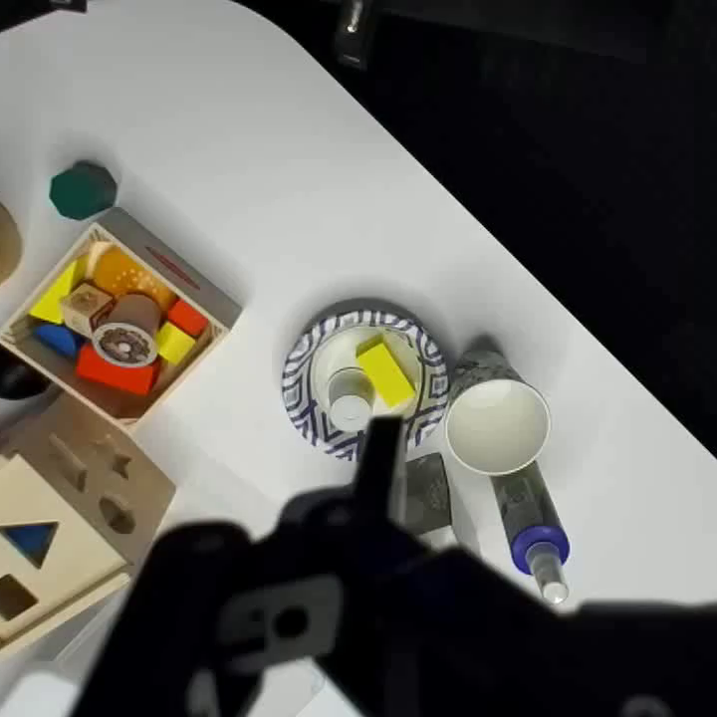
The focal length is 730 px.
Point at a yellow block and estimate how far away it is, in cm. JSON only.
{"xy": [377, 361], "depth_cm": 66.5}
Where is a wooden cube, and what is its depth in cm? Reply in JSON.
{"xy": [19, 541], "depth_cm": 58.7}
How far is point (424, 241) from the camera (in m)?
0.664
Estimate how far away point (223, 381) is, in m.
0.690
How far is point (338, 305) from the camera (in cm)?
67.6
